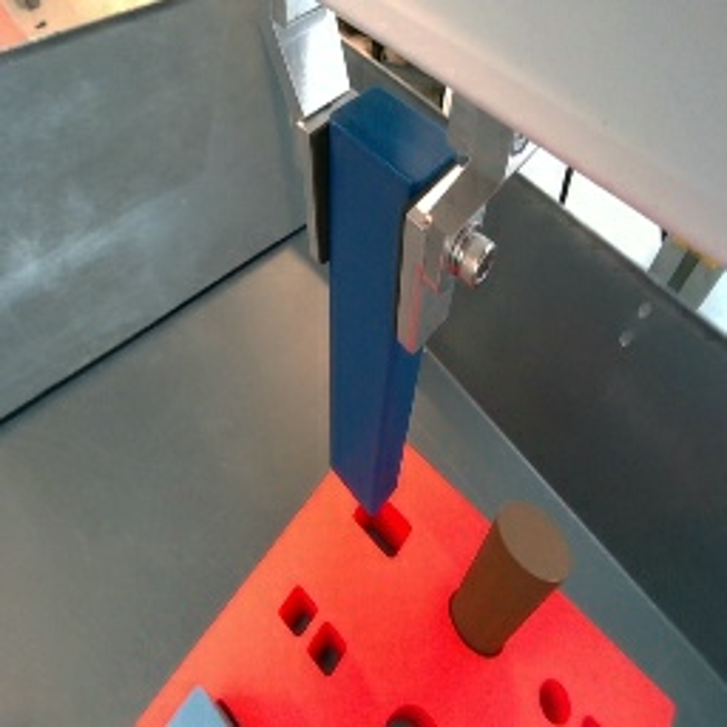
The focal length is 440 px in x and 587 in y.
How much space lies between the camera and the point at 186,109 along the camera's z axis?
1.476 feet

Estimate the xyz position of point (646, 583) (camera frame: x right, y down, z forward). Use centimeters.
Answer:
(22.1, 12.6, 33.4)

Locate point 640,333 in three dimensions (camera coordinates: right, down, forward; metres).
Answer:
(0.194, -0.015, 0.300)

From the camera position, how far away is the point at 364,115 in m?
0.127

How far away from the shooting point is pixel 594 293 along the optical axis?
12.40 inches

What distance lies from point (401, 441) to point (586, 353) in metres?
0.196

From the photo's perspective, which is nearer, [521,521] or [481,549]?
[521,521]

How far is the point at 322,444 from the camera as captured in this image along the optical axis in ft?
1.266

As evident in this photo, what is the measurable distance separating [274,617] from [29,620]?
185 mm

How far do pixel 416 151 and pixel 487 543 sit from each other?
152 mm

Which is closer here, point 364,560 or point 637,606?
point 364,560

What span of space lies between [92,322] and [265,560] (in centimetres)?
25.4

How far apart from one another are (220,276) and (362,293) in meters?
0.348

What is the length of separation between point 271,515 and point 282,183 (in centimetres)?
28.3

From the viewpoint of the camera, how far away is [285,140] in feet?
1.639

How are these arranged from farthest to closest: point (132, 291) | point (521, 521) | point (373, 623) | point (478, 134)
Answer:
point (132, 291) → point (373, 623) → point (521, 521) → point (478, 134)

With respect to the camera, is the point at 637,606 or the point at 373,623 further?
the point at 637,606

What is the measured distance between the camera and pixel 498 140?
100mm

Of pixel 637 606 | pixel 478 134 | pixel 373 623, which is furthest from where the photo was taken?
pixel 637 606

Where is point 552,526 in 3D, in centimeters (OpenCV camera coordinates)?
(9.0, 5.6, 20.1)

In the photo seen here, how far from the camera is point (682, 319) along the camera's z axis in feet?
0.921

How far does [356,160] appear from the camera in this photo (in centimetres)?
12.5

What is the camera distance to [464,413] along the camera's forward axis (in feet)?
1.335
